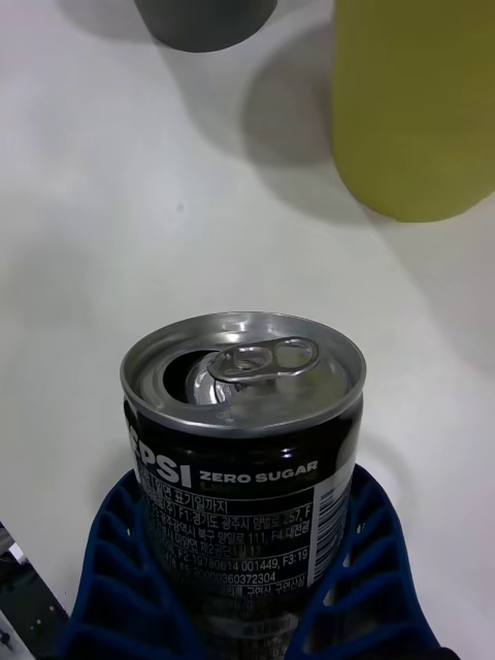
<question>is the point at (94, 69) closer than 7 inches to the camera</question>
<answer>no</answer>
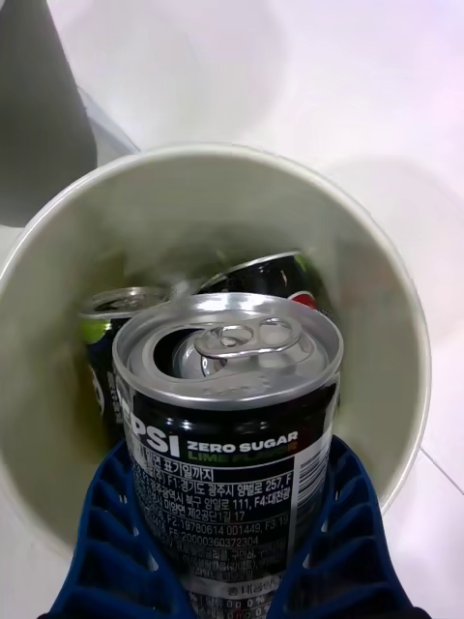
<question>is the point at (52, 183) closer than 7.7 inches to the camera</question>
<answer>no</answer>
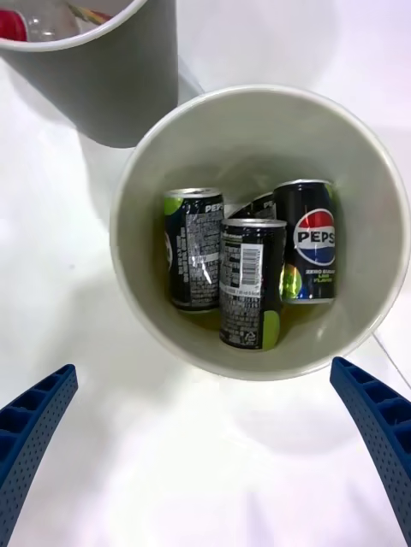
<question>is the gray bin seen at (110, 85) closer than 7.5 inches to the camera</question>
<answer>no</answer>
